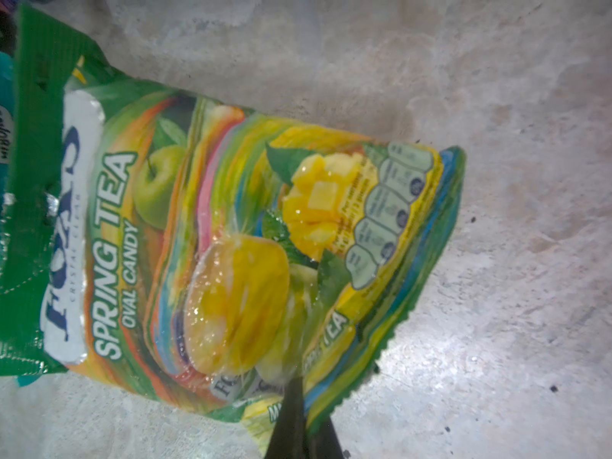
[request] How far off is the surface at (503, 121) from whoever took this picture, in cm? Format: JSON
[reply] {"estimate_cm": 10.2}
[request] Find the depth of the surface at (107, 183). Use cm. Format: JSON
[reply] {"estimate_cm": 8.9}
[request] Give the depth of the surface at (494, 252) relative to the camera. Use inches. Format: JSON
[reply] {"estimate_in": 4.2}
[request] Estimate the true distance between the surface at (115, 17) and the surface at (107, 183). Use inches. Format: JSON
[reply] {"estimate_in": 3.1}
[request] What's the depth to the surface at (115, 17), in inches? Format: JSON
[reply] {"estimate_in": 4.6}
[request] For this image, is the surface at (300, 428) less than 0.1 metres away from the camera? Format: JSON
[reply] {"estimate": true}
